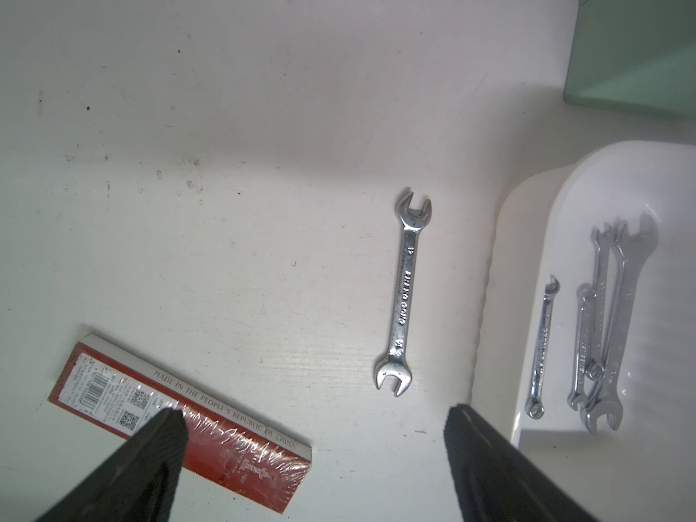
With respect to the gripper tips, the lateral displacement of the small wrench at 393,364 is 6 centimetres right.
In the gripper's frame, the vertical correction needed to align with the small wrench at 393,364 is 10 centimetres down.
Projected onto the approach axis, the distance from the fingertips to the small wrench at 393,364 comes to 11 centimetres.
